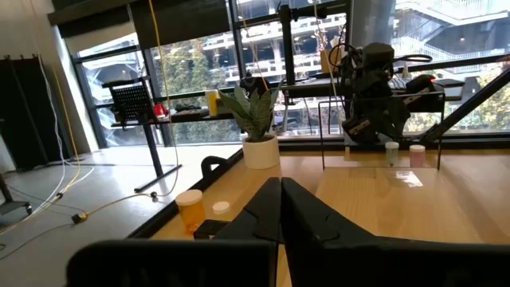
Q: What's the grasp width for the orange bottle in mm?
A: ~41 mm.
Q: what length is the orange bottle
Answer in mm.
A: ~67 mm.
